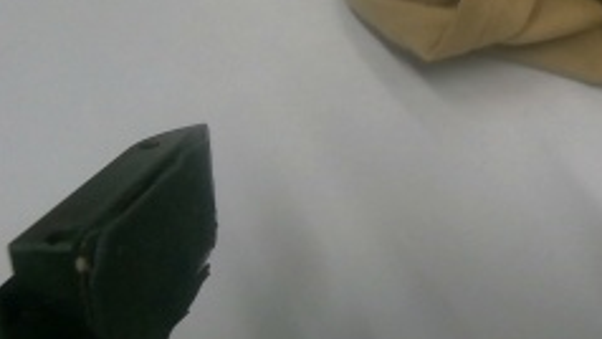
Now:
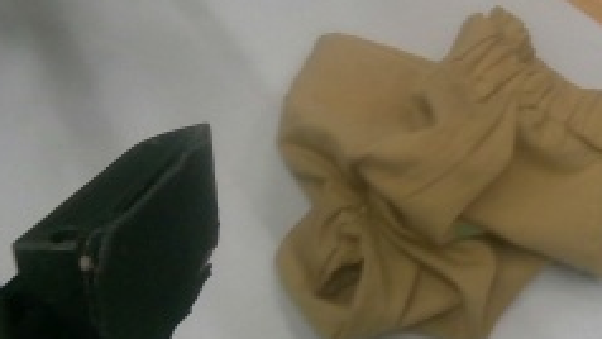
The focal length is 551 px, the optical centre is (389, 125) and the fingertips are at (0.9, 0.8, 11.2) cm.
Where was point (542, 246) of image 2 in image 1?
out of view
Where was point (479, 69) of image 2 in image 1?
out of view
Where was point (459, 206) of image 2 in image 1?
out of view
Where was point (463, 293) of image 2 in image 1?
out of view
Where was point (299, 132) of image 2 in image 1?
out of view
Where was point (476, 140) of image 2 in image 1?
out of view
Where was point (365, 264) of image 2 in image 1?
out of view
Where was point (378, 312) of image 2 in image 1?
[498, 6]
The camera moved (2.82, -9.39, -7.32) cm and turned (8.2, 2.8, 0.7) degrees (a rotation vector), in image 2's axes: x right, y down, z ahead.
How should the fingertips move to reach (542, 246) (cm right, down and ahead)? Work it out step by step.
In image 1: out of view, so can't triangulate
Estimated depth ~ 27.0 cm
Right of the camera = (x - centre x) * depth / focal length = (542 - 389) * 27.0 / 551 = 7.5 cm
Down from the camera = (y - centre y) * depth / focal length = (246 - 125) * 27.0 / 551 = 5.9 cm
From the fingertips = (right, down, depth) - fingertips = (7.5, 5.9, 27.0) - (0.9, 0.8, 11.2) = (6.6, 5.1, 15.8) cm
Between the fingers? no
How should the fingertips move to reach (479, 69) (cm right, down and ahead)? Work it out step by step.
In image 1: out of view, so can't triangulate
Estimated depth ~ 29.7 cm
Right of the camera = (x - centre x) * depth / focal length = (479 - 389) * 29.7 / 551 = 4.9 cm
Down from the camera = (y - centre y) * depth / focal length = (69 - 125) * 29.7 / 551 = -3.0 cm
From the fingertips = (right, down, depth) - fingertips = (4.9, -3.0, 29.7) - (0.9, 0.8, 11.2) = (4.0, -3.8, 18.5) cm
Between the fingers? no
